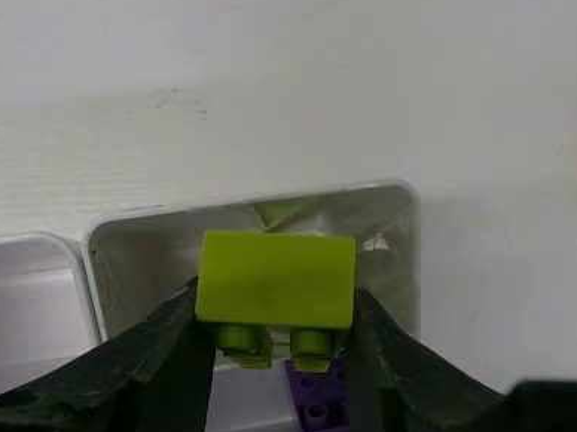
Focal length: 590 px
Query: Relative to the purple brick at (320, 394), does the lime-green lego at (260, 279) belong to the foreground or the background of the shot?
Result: the foreground
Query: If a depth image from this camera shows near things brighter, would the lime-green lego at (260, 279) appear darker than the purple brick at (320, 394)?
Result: no
